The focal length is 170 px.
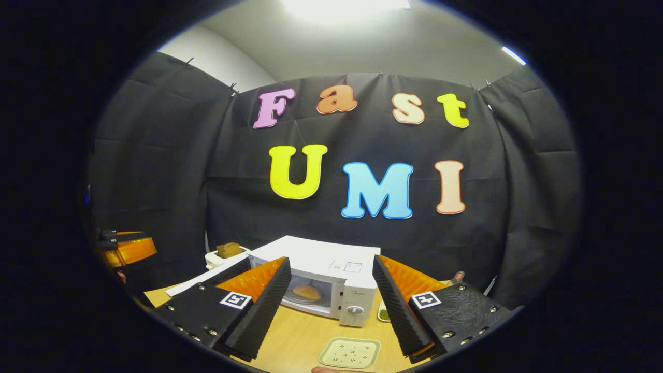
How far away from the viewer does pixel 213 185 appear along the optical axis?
0.82 meters

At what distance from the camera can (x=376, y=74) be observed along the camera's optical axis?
0.65m

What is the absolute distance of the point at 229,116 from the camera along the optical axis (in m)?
0.85

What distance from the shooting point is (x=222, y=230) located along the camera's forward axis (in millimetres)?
787

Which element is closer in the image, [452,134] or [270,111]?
[452,134]

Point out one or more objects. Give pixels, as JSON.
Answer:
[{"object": "microwave", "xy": [331, 280]}, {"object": "wooden table", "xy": [300, 339]}]

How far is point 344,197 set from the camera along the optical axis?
0.69 meters

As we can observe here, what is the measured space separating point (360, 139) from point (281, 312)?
0.83m

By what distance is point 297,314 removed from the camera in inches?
15.64

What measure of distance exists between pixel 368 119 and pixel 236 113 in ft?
2.76

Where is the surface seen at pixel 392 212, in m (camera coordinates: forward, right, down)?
(0.639, 0.244, 0.102)

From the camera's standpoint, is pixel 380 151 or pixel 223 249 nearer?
pixel 223 249

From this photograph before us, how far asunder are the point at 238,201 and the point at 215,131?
0.58 metres

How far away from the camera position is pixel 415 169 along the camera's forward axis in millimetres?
621

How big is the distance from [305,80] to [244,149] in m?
0.57

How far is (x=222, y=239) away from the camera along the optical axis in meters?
0.78

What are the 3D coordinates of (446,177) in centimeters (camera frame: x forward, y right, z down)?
(58.5, 48.7, -6.3)

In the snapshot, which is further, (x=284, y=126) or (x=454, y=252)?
(x=284, y=126)
